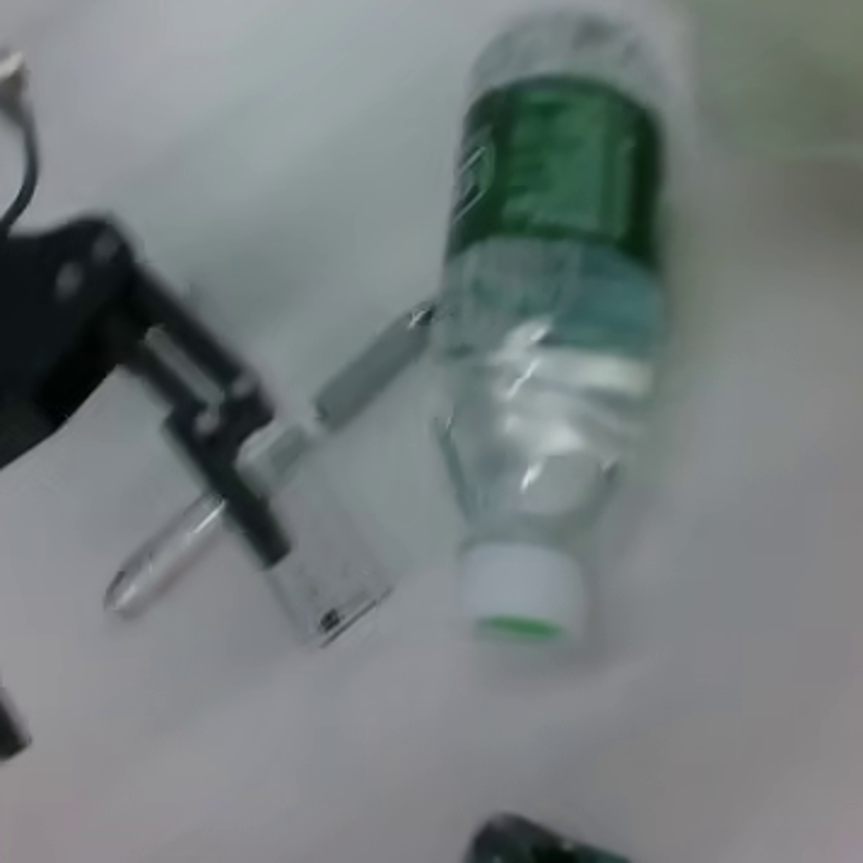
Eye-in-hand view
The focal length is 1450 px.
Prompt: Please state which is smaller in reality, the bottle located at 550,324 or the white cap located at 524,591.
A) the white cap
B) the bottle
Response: A) the white cap

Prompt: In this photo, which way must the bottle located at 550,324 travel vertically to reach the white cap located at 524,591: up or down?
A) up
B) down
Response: B) down

